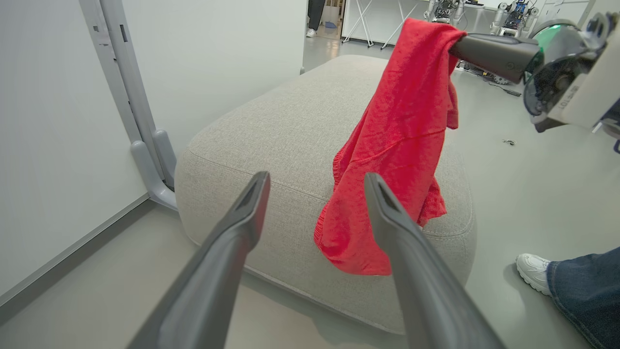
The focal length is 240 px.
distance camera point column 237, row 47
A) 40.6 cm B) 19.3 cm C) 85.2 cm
C
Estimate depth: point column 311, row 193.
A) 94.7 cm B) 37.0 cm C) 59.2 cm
B
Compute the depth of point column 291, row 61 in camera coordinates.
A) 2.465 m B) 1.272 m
B
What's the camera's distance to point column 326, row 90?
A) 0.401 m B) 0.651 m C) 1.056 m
B
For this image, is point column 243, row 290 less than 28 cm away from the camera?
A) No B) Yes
A
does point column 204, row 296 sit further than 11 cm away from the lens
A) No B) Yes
A
